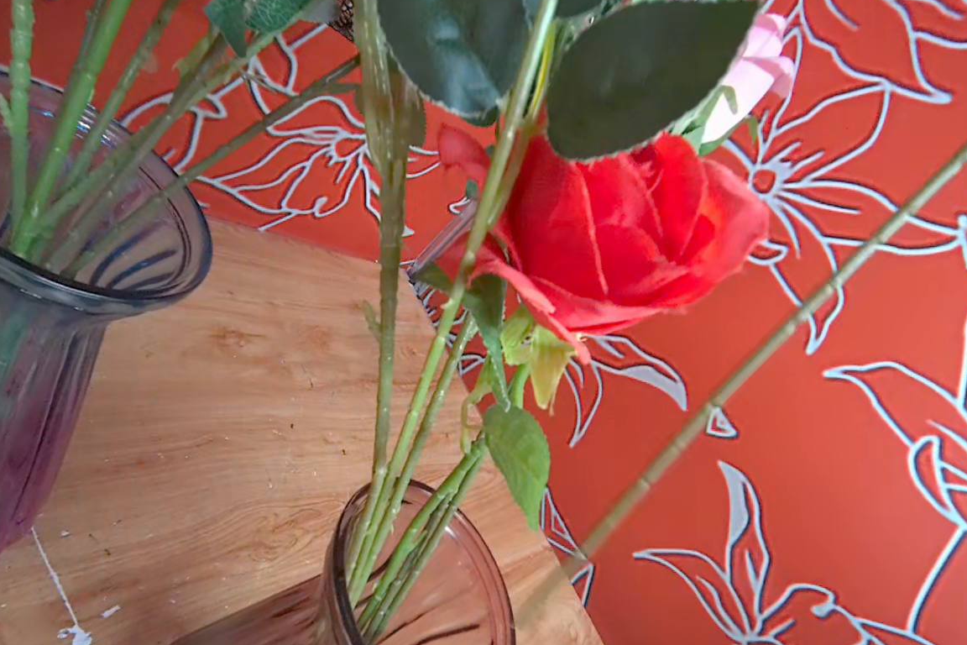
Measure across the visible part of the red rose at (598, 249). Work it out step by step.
True size: about 5.4 cm
Opposite edges: (540, 322), (686, 141)
Size in pixels = sqrt((686 - 540)^2 + (322 - 141)^2) = 233 px
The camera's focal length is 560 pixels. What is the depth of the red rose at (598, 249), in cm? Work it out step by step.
Distance = focal length * true size / size in pixels = 560 * 5.4 / 233 = 13.0 cm
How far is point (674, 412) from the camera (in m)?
0.75
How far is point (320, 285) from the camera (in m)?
0.69
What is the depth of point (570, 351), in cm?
15.4
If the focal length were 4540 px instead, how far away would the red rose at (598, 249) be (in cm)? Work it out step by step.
Distance = focal length * true size / size in pixels = 4540 * 5.4 / 233 = 105.2 cm
